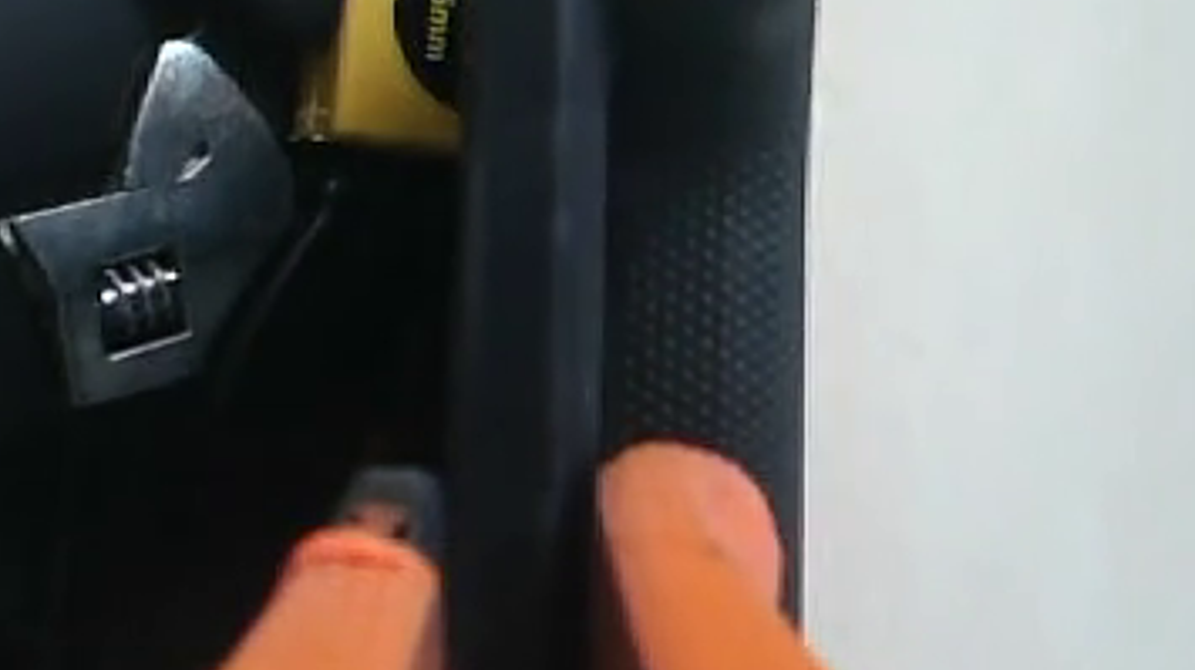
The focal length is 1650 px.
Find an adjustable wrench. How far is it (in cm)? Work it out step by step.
Pixel: (163, 271)
Endpoints: (57, 342), (261, 117)
Apparent span = sqrt((261 - 57)^2 + (342 - 117)^2) = 304 px
True span: about 5.1 cm
Depth = focal length * true span / apparent span = 1650 * 5.1 / 304 = 27.7 cm
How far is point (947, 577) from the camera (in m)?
0.433
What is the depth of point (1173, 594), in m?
0.496
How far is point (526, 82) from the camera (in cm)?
11.0
